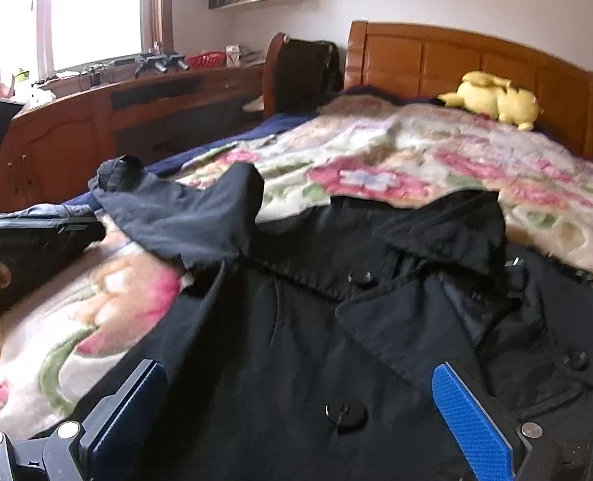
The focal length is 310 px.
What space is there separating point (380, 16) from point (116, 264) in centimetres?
177.0

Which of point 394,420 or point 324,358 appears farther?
point 324,358

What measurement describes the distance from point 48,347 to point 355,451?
10.51 inches

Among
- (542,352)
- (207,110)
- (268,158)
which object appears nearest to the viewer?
(542,352)

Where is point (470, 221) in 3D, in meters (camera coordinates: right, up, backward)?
(0.190, 0.025, -0.308)

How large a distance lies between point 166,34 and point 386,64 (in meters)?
1.186

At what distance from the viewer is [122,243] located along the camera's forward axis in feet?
1.188

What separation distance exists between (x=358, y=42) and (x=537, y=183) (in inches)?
50.64

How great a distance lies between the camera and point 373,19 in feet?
4.535

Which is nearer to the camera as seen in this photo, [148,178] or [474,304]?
[474,304]

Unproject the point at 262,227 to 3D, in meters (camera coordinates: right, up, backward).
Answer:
(-0.037, 0.014, -0.340)

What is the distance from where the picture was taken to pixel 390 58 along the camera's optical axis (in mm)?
1383

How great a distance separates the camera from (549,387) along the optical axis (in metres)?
0.155

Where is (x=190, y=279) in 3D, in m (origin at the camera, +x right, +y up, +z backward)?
(-0.103, -0.037, -0.290)

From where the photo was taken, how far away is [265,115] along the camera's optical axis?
1.092 m

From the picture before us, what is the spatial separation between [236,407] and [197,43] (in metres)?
1.992

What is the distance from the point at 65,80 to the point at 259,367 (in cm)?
144.1

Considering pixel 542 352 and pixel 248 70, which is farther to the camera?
pixel 248 70

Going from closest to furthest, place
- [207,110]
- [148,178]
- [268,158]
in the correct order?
[148,178], [268,158], [207,110]

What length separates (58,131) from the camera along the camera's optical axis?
748 mm

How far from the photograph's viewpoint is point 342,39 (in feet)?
4.986

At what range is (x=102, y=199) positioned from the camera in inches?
17.91

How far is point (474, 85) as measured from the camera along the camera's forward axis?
3.514 ft
